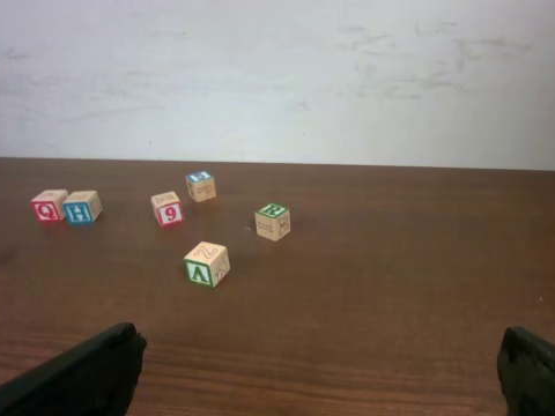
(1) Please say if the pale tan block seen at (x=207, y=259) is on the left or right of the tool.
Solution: Pretty sure it's left.
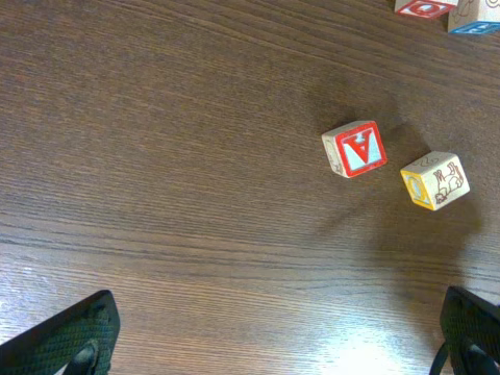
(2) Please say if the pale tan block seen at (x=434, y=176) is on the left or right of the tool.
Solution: Pretty sure it's right.
